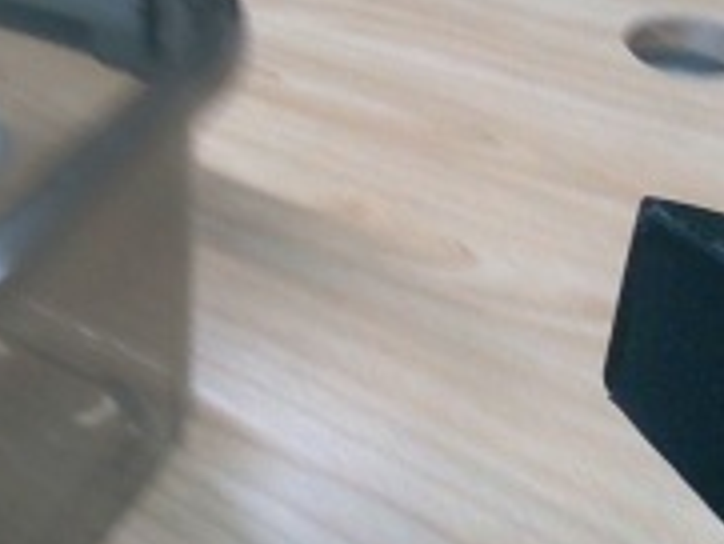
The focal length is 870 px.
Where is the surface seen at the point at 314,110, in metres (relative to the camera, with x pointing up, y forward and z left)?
(0.068, 0.364, 0.021)

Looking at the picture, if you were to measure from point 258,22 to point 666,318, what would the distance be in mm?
355

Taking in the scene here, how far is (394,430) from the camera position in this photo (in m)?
0.257

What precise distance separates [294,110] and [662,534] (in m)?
0.206

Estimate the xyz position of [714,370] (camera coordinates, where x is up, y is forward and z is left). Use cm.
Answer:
(-0.8, 8.7, -3.1)

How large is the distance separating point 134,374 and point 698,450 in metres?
0.148

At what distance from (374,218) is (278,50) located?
122 millimetres

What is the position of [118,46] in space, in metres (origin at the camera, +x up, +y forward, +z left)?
(0.055, 0.203, 0.059)

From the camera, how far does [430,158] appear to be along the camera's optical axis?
13.50 inches

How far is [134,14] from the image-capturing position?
0.193 m

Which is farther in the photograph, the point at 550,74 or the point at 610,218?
the point at 550,74

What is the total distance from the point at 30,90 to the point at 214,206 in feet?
0.341

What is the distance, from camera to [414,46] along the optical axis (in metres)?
0.400

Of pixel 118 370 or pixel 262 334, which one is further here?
pixel 262 334

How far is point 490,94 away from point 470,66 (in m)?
0.023

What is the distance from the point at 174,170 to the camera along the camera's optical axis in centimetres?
18.5

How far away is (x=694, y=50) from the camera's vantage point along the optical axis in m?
0.411

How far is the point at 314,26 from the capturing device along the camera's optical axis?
41.3 centimetres

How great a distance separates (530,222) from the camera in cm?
31.9

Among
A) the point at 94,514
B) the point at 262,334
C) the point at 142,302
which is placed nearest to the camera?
the point at 142,302

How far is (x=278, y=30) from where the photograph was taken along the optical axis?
16.09 inches

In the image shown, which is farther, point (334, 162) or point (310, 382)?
point (334, 162)

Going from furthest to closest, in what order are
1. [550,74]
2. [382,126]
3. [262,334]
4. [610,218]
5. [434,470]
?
[550,74]
[382,126]
[610,218]
[262,334]
[434,470]
